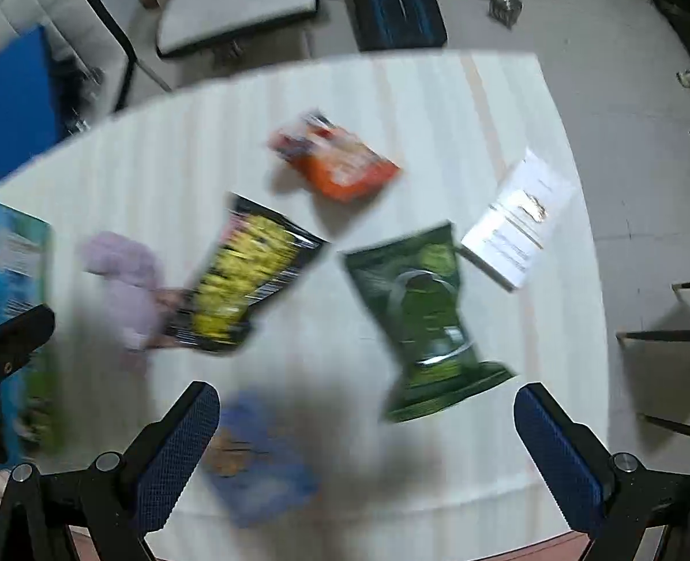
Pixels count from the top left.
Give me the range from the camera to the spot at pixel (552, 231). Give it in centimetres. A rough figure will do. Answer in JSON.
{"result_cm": 25}
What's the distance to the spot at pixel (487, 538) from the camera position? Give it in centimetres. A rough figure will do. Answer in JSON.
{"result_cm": 23}
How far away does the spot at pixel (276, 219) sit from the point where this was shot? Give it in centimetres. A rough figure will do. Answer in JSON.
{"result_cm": 26}
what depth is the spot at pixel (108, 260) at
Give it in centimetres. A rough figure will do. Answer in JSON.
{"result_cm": 23}
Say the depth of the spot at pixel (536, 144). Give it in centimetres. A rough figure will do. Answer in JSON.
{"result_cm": 25}
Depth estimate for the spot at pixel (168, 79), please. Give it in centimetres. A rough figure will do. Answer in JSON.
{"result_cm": 109}
